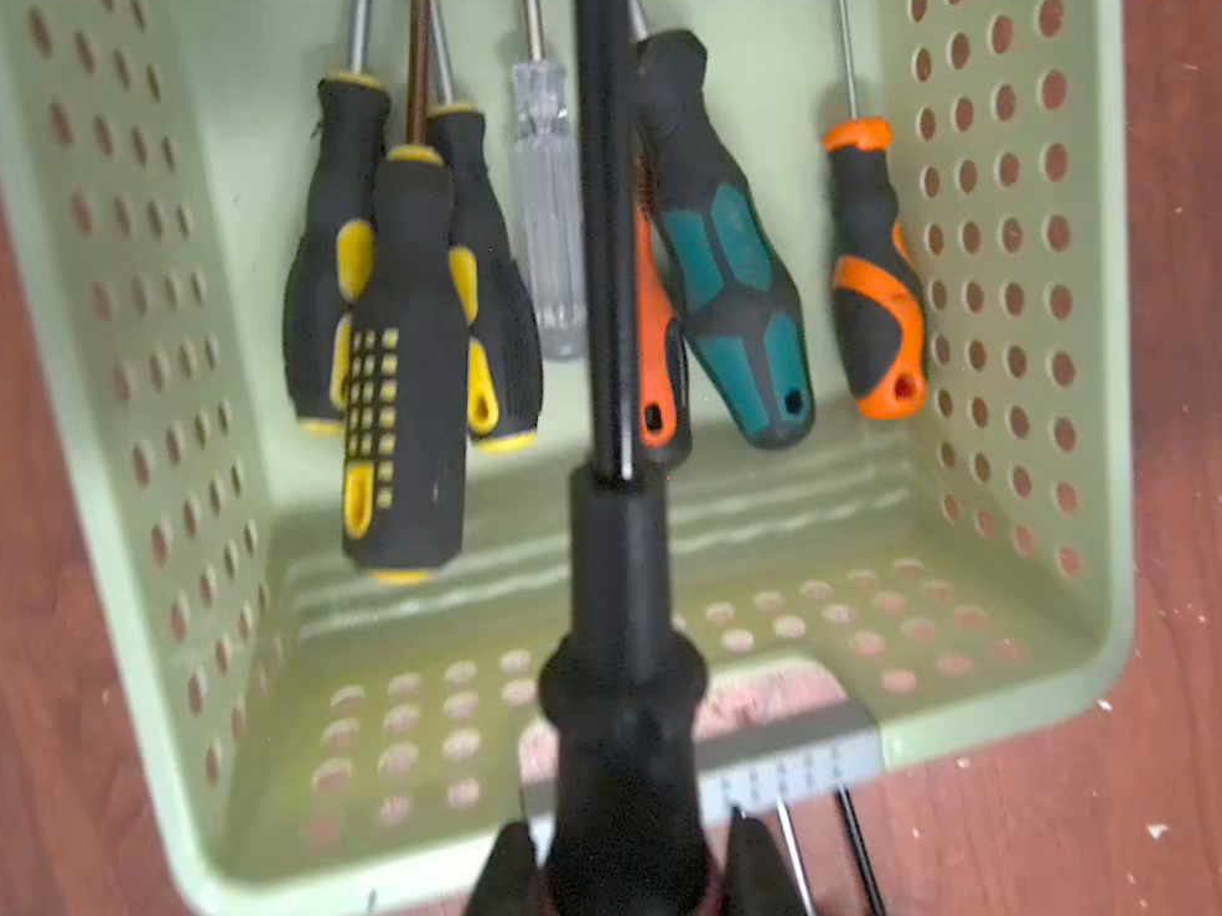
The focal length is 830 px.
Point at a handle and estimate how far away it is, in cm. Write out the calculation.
Position in the image: (744, 316)
Edge pixels: (671, 256), (761, 228)
Span in pixels = sqrt((761 - 671)^2 + (256 - 228)^2) = 94 px
Physical span ≈ 2.5 cm
Depth = focal length * physical span / span in pixels = 830 * 2.5 / 94 = 22.1 cm
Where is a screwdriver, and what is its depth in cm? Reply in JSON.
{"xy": [875, 285], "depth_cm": 23.9}
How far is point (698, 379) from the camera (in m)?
0.255
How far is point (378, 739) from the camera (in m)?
0.199
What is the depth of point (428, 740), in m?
0.197
